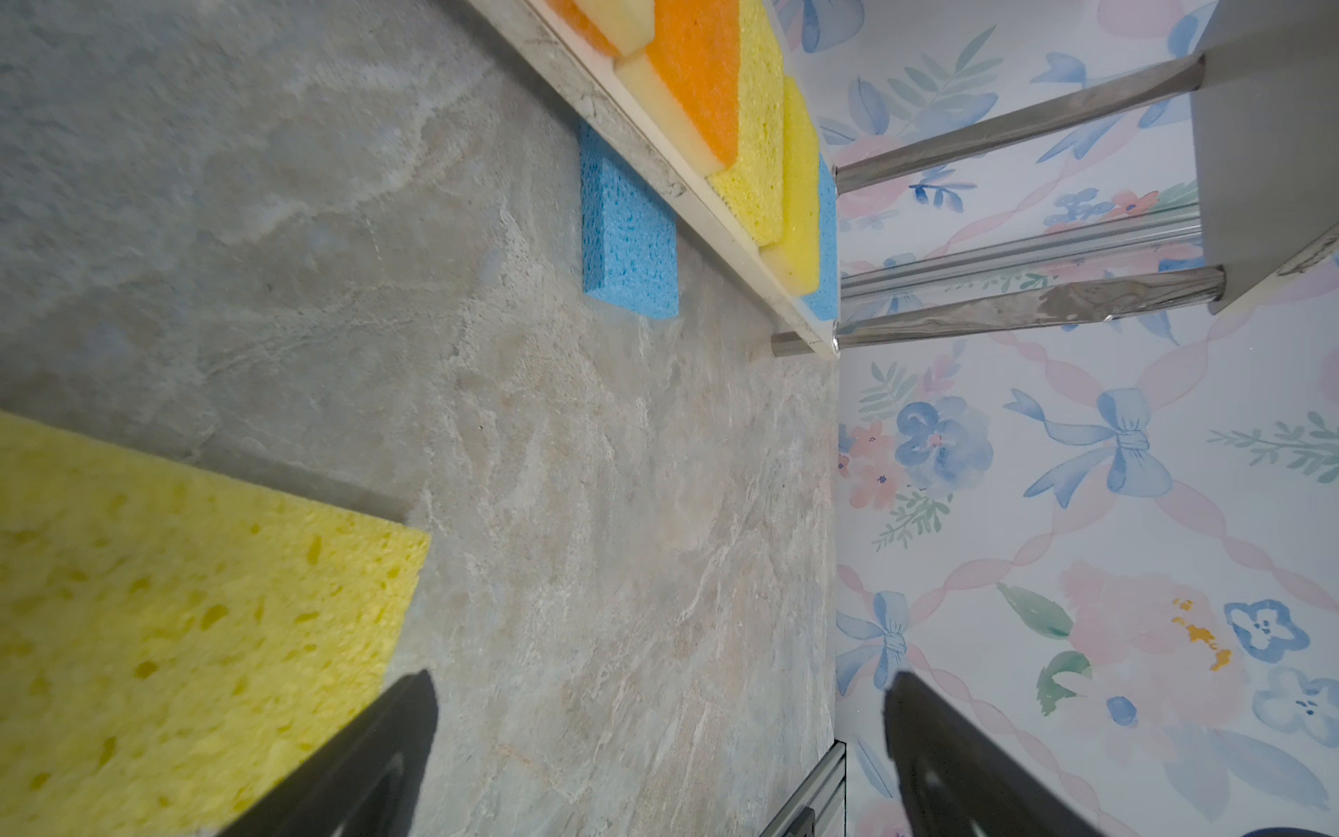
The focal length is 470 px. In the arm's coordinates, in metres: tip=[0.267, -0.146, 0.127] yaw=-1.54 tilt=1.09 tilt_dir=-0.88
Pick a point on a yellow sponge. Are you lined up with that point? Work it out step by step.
Yellow sponge: at (202, 600)
Where the gripper would land if lowered straight down: (383, 622)
Gap right in the picture ≈ -0.045 m
Gap up in the picture ≈ 0.014 m
Picture right, in the arm's axes = (cos(yaw), sin(yaw)) = (cos(-1.54), sin(-1.54)) = (0.031, -1.000)
Picture up, in the arm's axes = (-sin(yaw), cos(yaw)) = (1.000, 0.031)
Move = gap right × picture right + gap up × picture up = -0.045 × (0.031, -1.000) + 0.014 × (1.000, 0.031) = (0.013, 0.045) m
New position = tip + move = (0.267, -0.146) + (0.013, 0.045) = (0.280, -0.101) m
Length of the move = √(0.013² + 0.045²) = 0.047 m
Lined up (within 0.02 m)? 0.047 ≥ 0.02, so no
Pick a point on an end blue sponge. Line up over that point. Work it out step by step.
End blue sponge: at (825, 309)
Where the gripper would land if lowered straight down: (383, 622)
Gap right in the picture ≈ 0.324 m
Gap up in the picture ≈ 0.180 m
Picture right, in the arm's axes = (cos(yaw), sin(yaw)) = (cos(-1.54), sin(-1.54)) = (0.031, -1.000)
Picture up, in the arm's axes = (-sin(yaw), cos(yaw)) = (1.000, 0.031)
Move = gap right × picture right + gap up × picture up = 0.324 × (0.031, -1.000) + 0.180 × (1.000, 0.031) = (0.190, -0.318) m
New position = tip + move = (0.267, -0.146) + (0.190, -0.318) = (0.457, -0.464) m
Length of the move = √(0.190² + (-0.318)²) = 0.370 m
Already lined up (within 0.02 m)? 0.370 ≥ 0.02, so no
